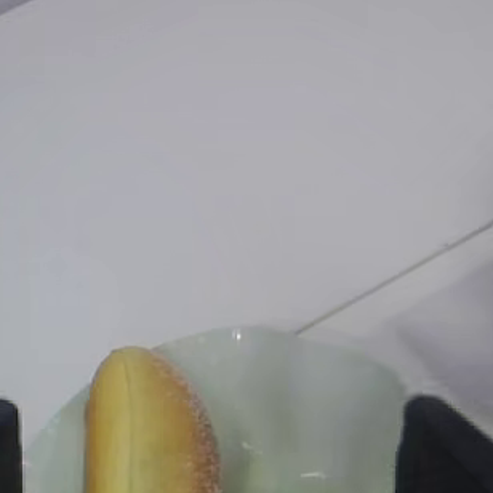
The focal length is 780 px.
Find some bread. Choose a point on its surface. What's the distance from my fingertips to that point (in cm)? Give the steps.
Where the fingertips would meet: at (208, 453), depth ≈ 12.0 cm
Bread: at (144, 477), depth ≈ 34.6 cm
Ahead = object depth - fingertip depth = 34.6 - 12.0 = 22.6 cm
Right of the fingertips ≈ -2.3 cm
Down from the fingertips ≈ 7.0 cm
Straight-line distance = sqrt(ahead^2 + right^2 + down^2) = sqrt(22.6^2 + (-2.3)^2 + 7.0^2) = 23.8 cm
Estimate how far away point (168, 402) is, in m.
0.36
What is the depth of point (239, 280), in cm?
50.8
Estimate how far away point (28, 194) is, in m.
0.64
